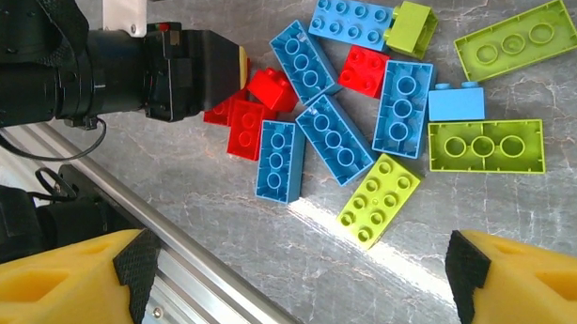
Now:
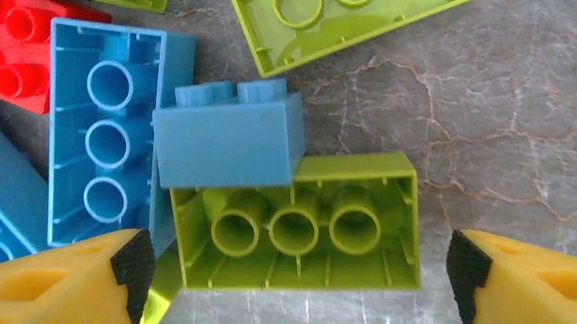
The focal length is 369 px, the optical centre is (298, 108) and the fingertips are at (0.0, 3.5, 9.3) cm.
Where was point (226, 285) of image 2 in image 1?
[450, 169]
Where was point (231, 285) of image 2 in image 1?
[452, 169]
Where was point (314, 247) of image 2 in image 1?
[492, 154]
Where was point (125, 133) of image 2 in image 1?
[410, 104]
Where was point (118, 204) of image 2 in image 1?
[404, 133]
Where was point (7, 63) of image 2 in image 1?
[364, 77]
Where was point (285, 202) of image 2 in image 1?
[478, 134]
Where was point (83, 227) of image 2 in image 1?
[385, 144]
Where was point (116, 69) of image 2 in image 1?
[409, 78]
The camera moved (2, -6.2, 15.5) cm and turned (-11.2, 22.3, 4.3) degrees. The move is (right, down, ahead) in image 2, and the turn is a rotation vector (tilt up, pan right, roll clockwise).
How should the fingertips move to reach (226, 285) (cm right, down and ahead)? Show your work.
In image 1: (450, 169)
Lens distortion: small
With the camera's turn undone = (450, 169) rotated by (11.2, -22.3, -4.3) degrees = (299, 88)
Shift in y = 88 − 285 = -197 px
Pixels from centre = 88 − 108 = -20 px
Depth = (focal length × move down − pixels from centre × move ahead) ÷ shift = (369 × (-6.2) − (-20) × 15.5) ÷ (-197) = (-2287.8 − (-310)) ÷ (-197) = -1977.8 ÷ (-197) = 10.0 cm
Right of the camera = (x − centre x) × depth ÷ focal length = (226 − 298) × 10.0 ÷ 369 = -2.0 cm
Down from the camera = (y − centre y) × depth ÷ focal length = (285 − 108) × 10.0 ÷ 369 = 4.8 cm
From the fingertips = (right, down, depth) − fingertips = (-2.0, 4.8, 10.0) − (0.0, 3.5, 9.3) = (-2.0, 1.3, 0.7) cm
Is that point where the fingertips would close? maybe
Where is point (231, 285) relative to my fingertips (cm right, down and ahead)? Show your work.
In image 1: (452, 169)
Lens distortion: small
With the camera's turn undone = (452, 169) rotated by (11.2, -22.3, -4.3) degrees = (300, 88)
Shift in y = 88 − 285 = -197 px
Pixels from centre = 88 − 108 = -20 px
Depth = (focal length × move down − pixels from centre × move ahead) ÷ shift = (369 × (-6.2) − (-20) × 15.5) ÷ (-197) = (-2287.8 − (-310)) ÷ (-197) = -1977.8 ÷ (-197) = 10.0 cm
Right of the camera = (x − centre x) × depth ÷ focal length = (231 − 298) × 10.0 ÷ 369 = -1.8 cm
Down from the camera = (y − centre y) × depth ÷ focal length = (285 − 108) × 10.0 ÷ 369 = 4.8 cm
From the fingertips = (right, down, depth) − fingertips = (-1.8, 4.8, 10.0) − (0.0, 3.5, 9.3) = (-1.8, 1.3, 0.7) cm
Is that point where the fingertips would close? maybe
